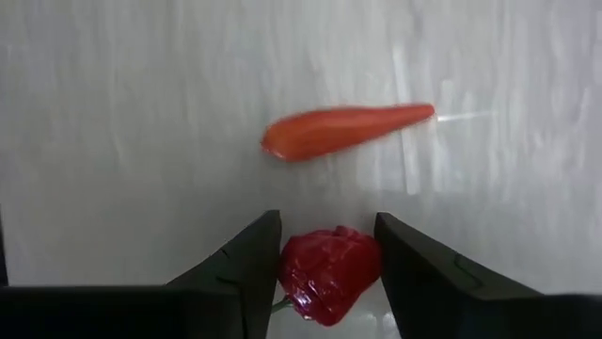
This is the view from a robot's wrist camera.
To line the gripper up with the slim red chili @ (343,130), it needs to move 0.3cm to the right.
In the end effector's own frame, reaching the small red berry @ (329,274) takes a move of 0.2cm to the left, 0.5cm down and 2.1cm back.
The distance from the camera to the slim red chili @ (343,130) is 9.9cm.
